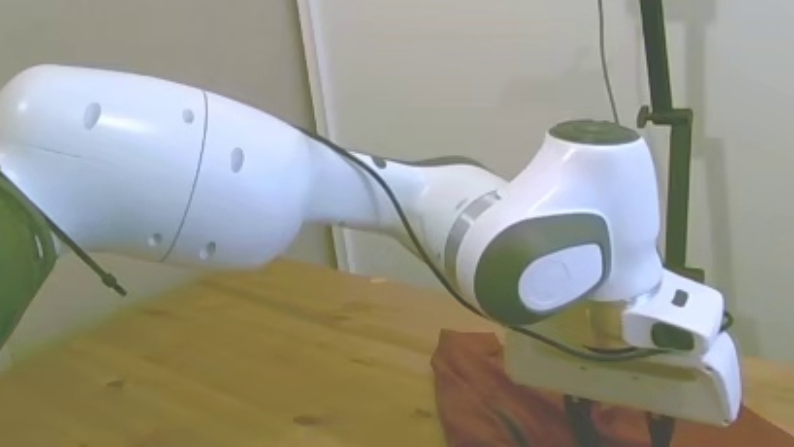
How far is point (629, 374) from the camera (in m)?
0.65
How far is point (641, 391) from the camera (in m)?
0.65
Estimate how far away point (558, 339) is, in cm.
67.4
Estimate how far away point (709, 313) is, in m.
0.60
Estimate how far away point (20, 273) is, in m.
0.37
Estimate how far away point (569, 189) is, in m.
0.56
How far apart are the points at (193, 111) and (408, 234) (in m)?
0.25
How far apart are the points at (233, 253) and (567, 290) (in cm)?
24.5
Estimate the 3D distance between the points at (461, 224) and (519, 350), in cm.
18.7
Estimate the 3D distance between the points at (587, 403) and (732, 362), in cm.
13.9
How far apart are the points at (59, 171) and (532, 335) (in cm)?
43.8
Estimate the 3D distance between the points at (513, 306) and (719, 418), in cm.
21.6
